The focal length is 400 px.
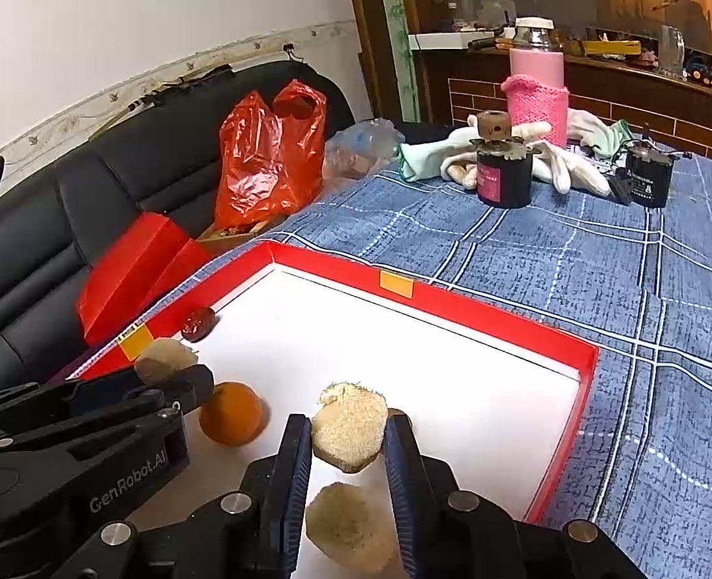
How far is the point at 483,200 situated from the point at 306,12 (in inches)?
60.07

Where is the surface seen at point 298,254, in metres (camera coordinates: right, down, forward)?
(-0.045, -0.028, 0.314)

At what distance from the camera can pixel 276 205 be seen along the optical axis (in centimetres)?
85.4

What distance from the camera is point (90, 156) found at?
87.9 centimetres

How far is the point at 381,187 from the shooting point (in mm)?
422

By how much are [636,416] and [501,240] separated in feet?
0.604

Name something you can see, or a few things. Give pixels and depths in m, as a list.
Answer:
- pink bottle (538, 90): 0.392 m
- beige chunk (351, 530): 0.115 m
- red-rimmed white tray (491, 325): 0.226 m
- dark jar (504, 171): 0.348 m

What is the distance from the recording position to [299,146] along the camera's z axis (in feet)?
2.612

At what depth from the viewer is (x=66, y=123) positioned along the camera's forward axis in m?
0.920

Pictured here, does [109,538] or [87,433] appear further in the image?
[87,433]

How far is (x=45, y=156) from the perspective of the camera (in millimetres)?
900

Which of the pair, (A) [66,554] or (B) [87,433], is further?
(B) [87,433]

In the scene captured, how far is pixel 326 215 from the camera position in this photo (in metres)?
0.387

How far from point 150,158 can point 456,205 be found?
0.957m

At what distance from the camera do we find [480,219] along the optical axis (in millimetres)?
356

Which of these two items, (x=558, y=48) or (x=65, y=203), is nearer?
(x=558, y=48)

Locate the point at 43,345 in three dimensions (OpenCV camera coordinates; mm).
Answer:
(-789, 124, 781)

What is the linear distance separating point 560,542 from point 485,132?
13.89 inches
